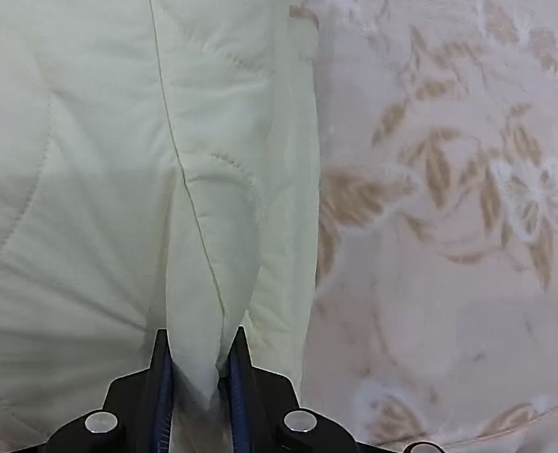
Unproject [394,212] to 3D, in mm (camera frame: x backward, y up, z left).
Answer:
(-220, 8, -64)

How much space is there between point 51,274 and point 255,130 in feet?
0.273

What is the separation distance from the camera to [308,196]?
19.5 centimetres

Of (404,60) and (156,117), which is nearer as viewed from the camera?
(156,117)

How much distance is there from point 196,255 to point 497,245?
182 millimetres

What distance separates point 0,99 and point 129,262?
2.84 inches

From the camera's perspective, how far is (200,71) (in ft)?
0.434

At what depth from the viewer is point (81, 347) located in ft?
0.387

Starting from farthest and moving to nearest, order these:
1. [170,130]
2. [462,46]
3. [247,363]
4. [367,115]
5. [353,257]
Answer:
[462,46] → [367,115] → [353,257] → [170,130] → [247,363]

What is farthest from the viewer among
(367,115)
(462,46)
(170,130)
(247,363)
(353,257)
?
(462,46)

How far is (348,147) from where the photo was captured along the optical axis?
235 millimetres

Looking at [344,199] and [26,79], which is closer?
[26,79]

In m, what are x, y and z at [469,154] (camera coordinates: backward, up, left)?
(-0.239, 0.045, -0.122)

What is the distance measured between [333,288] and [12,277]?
0.145m

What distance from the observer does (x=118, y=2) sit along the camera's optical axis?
13.1 cm

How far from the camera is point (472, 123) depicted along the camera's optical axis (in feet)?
0.819

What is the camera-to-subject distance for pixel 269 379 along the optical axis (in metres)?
0.095

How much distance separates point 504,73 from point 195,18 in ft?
0.838

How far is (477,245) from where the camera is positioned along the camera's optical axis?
0.215m

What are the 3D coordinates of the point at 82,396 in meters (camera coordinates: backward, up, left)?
(-0.119, -0.058, 0.065)

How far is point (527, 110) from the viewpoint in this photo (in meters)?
0.262

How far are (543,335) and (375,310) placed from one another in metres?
0.111

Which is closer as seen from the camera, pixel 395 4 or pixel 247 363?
pixel 247 363
